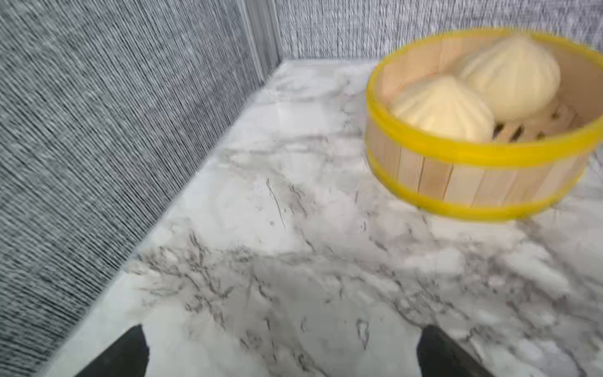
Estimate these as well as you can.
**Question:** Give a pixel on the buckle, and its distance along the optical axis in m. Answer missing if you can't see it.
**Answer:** missing

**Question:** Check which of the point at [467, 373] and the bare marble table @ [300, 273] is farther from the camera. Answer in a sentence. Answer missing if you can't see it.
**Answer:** Between the bare marble table @ [300, 273] and the point at [467, 373], the one that lies farther from the camera is the bare marble table @ [300, 273].

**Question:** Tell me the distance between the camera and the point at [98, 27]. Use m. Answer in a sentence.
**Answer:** The distance from the camera to the point at [98, 27] comes out to 0.231 meters.

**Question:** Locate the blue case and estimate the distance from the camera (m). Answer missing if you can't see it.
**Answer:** missing

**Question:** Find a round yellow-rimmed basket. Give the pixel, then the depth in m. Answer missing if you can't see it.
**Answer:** [471, 184], 0.189 meters

